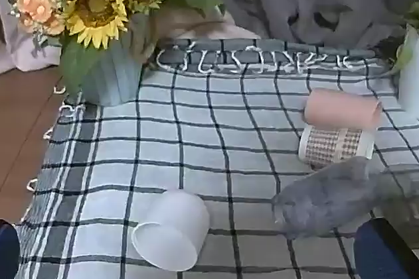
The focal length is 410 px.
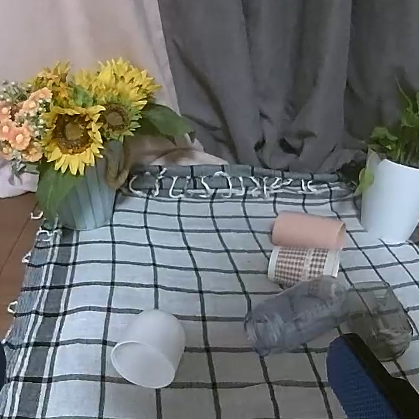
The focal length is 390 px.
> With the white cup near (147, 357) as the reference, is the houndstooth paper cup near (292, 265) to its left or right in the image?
right
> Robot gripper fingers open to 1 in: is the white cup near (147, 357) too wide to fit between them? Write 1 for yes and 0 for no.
1
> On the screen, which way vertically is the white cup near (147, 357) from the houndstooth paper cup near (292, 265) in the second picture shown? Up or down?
down
